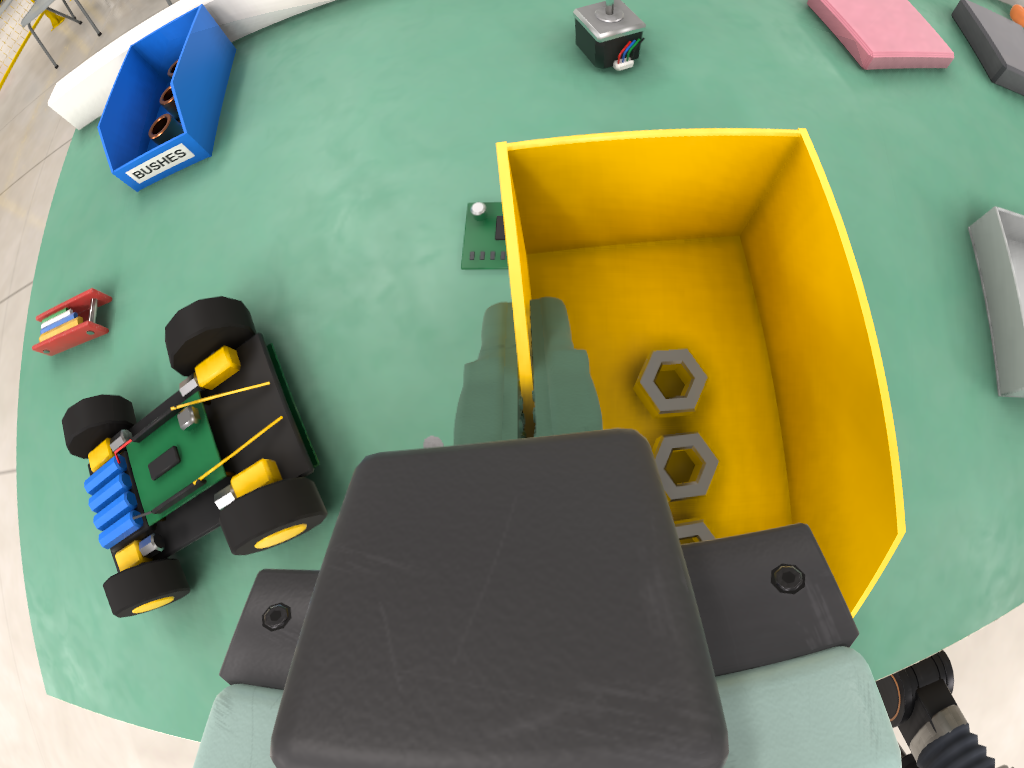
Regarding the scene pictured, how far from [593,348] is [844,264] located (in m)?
0.100

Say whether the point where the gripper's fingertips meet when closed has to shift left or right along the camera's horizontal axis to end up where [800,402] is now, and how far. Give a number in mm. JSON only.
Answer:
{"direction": "right", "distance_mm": 99}

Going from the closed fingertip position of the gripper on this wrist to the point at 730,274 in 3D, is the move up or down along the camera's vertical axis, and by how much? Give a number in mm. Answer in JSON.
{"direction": "up", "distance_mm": 26}

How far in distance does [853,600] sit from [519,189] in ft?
0.566

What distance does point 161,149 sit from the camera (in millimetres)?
343

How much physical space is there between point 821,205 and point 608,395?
0.104 meters

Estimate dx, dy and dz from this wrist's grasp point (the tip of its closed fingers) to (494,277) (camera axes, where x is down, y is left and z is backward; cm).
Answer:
(-4.7, 1.6, -14.8)

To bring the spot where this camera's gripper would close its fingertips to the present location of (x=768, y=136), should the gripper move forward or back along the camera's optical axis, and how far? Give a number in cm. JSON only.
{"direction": "back", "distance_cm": 3.6}

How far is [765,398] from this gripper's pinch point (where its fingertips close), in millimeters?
101

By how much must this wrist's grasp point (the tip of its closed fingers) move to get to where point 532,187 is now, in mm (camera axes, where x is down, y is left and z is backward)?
(-44, -2, 9)

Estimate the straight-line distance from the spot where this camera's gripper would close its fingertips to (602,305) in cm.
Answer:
4.6

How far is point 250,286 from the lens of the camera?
338mm

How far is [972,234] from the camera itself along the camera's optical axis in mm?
276

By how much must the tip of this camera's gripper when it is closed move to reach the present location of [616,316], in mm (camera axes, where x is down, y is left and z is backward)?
(-7, -37, -31)

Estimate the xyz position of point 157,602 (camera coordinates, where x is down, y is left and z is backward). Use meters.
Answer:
(0.147, 0.239, -0.262)

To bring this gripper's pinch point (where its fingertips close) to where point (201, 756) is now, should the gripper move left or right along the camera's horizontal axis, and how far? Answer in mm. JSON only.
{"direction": "left", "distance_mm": 42}

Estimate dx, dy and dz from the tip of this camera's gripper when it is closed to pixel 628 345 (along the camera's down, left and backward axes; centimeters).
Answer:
(0.5, -4.1, -2.8)

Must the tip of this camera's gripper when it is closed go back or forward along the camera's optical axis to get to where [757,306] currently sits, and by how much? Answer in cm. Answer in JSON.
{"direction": "forward", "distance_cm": 2.5}

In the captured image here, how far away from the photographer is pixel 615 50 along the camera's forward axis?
0.320 meters

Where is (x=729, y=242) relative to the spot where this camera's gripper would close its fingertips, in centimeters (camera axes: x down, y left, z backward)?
(-4.1, -8.9, -3.2)
